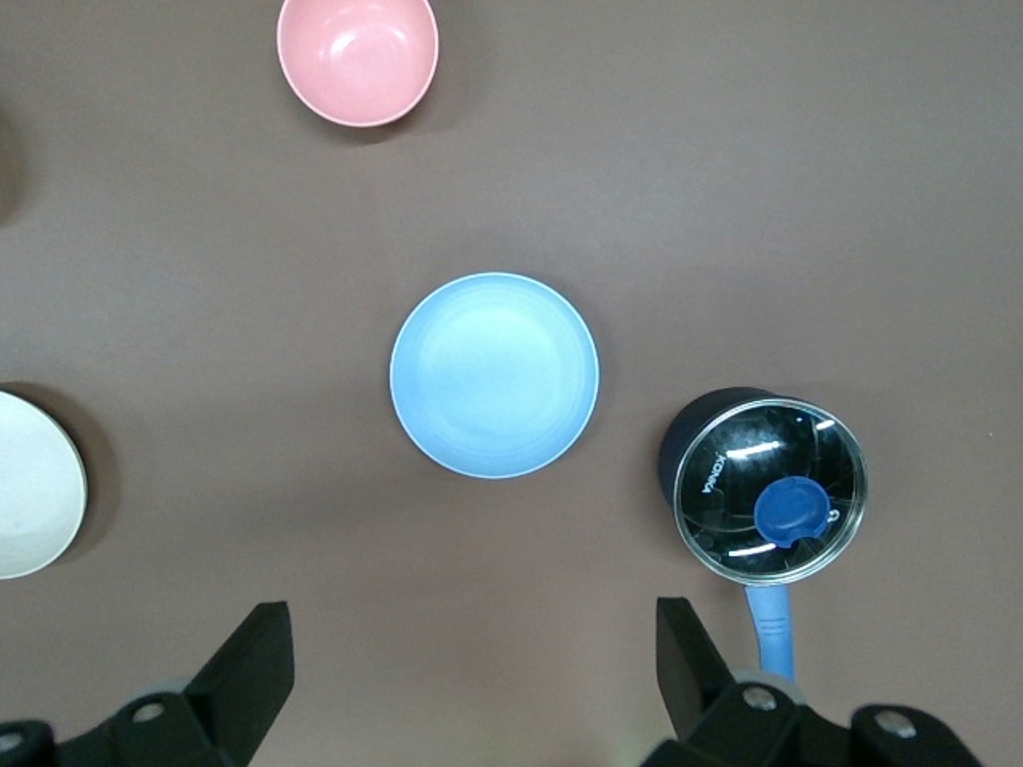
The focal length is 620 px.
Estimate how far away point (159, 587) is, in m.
0.643
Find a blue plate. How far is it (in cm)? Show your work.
Position in the image: (494, 373)
Opposite edges: (390, 375), (600, 375)
Size in the image = 600 - 390 = 210 px
True size ≈ 20.1 cm
Depth = focal length × true size / size in the image = 620 × 20.1 / 210 = 59.3 cm
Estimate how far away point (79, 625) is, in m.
0.648
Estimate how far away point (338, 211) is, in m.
0.590
